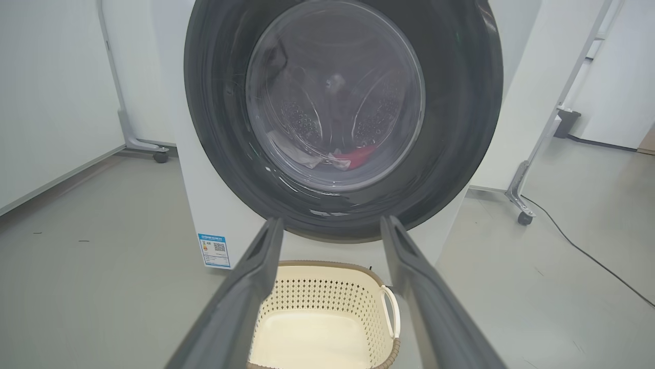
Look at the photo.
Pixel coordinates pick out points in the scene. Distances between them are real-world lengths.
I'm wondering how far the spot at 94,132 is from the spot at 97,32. 333 mm.
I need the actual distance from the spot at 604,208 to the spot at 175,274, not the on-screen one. 1821 mm.
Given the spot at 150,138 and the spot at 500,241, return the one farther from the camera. The spot at 150,138.
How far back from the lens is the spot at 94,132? 862 mm.
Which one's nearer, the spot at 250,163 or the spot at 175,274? The spot at 250,163.
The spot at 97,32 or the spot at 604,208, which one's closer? The spot at 97,32.
